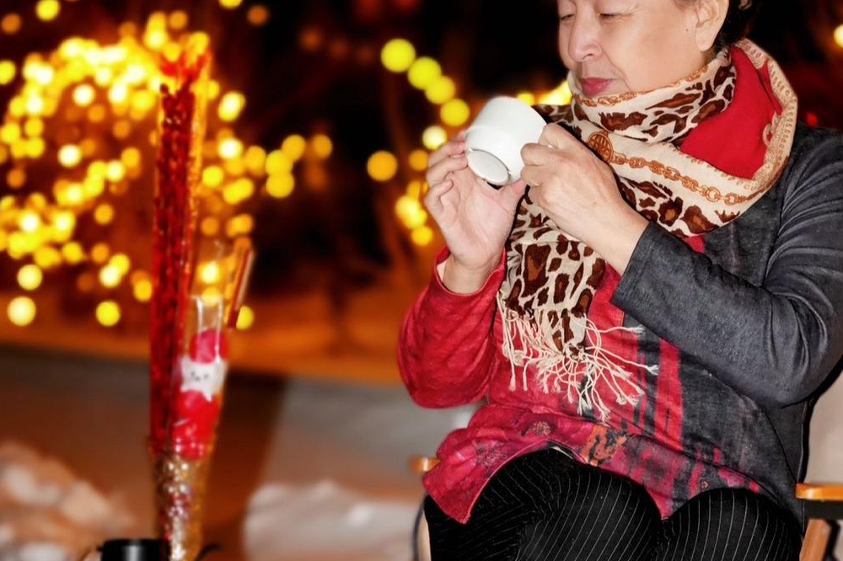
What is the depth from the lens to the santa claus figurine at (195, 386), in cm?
288.9
